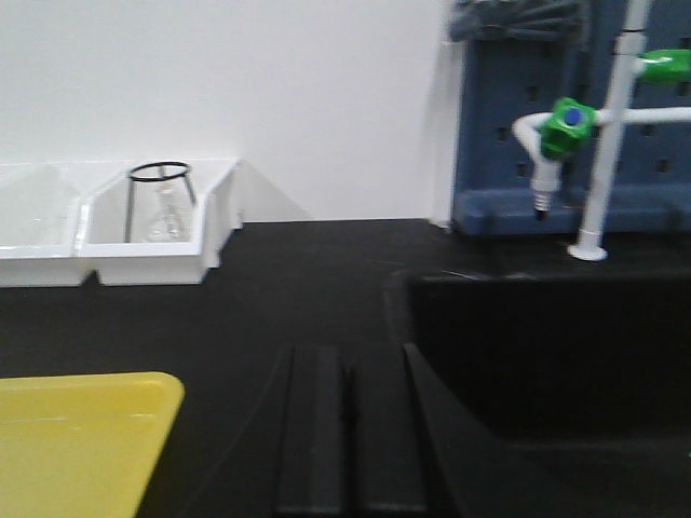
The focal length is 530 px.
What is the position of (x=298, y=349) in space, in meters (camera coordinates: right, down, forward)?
(-0.010, 0.023, 0.115)

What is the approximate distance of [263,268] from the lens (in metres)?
0.730

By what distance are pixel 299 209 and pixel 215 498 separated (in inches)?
32.05

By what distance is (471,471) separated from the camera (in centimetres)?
7.3

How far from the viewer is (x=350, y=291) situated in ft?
2.166

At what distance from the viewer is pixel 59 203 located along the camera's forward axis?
85.8 centimetres

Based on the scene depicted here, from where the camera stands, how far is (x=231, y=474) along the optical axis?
0.248 ft

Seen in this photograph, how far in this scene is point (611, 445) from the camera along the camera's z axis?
2.402 ft

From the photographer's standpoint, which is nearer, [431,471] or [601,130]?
[431,471]

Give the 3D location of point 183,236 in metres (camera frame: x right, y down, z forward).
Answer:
(-0.230, -0.010, 0.752)

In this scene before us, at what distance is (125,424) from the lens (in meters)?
0.463

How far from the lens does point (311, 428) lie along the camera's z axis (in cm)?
8.8

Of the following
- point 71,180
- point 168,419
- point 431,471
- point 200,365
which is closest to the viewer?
point 431,471

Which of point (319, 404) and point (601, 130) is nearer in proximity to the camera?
point (319, 404)

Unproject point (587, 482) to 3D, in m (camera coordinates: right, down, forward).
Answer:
(0.263, 0.261, 0.588)

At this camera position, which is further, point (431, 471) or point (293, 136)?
point (293, 136)

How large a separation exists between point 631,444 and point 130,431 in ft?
2.113

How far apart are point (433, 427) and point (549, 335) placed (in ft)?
2.180

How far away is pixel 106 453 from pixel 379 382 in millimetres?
413

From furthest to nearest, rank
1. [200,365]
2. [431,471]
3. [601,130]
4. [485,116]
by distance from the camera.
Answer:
[485,116], [601,130], [200,365], [431,471]

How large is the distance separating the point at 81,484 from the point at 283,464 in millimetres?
411

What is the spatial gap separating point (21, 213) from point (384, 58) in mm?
573

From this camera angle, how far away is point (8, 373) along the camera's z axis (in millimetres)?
539
